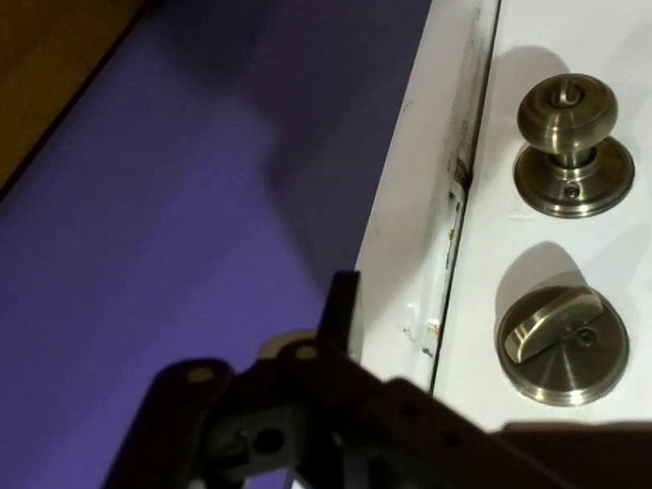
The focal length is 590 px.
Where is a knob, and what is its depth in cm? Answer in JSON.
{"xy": [573, 166], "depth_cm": 33.2}
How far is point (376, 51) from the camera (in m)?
0.475
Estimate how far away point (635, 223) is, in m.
0.322
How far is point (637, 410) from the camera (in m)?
0.263
